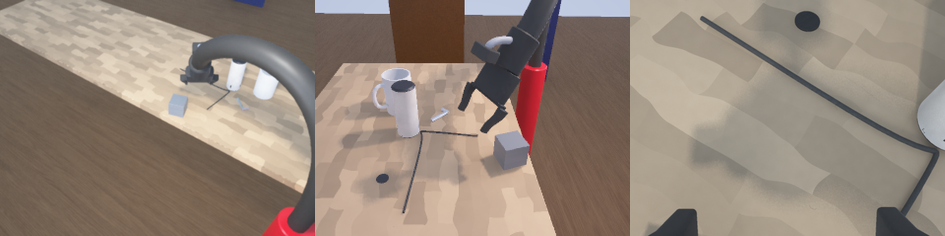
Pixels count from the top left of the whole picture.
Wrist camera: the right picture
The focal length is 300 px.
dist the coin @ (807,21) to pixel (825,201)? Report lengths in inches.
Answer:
6.7in.
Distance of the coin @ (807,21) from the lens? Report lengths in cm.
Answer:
29.3cm.
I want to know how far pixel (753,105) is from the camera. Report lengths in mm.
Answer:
252mm.
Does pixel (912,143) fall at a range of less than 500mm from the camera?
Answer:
Yes.
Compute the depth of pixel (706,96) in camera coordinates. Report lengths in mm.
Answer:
253mm.
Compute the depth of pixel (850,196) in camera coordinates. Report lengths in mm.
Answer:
226mm.
